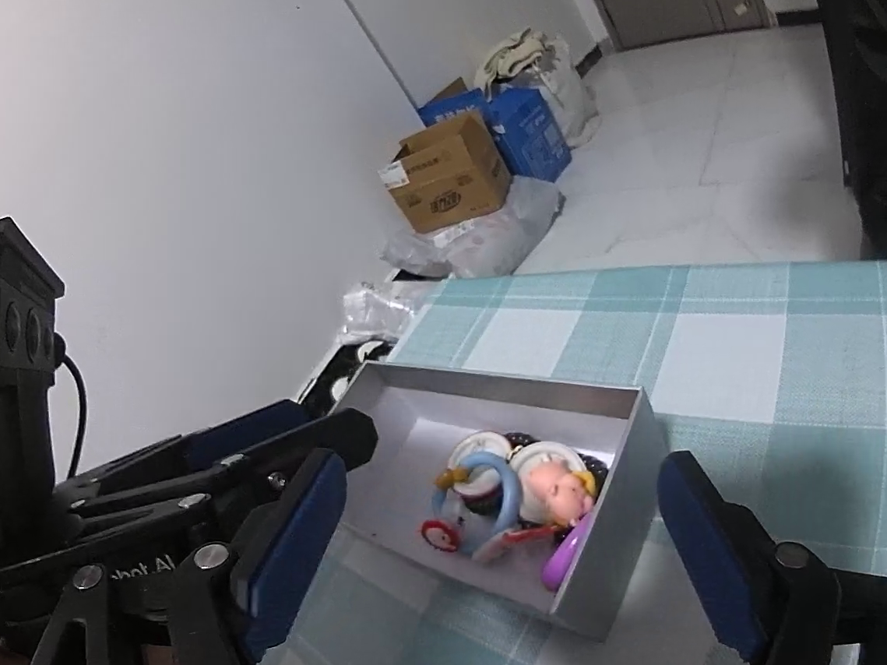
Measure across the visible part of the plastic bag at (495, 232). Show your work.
Actual size ≈ 43.4 cm
Edges: (411, 272), (561, 202)
Size in the image = √((561 - 411)² + (272 - 202)²) = 166 px
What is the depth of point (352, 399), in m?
0.283
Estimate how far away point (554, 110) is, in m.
1.404
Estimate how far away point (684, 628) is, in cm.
16.1
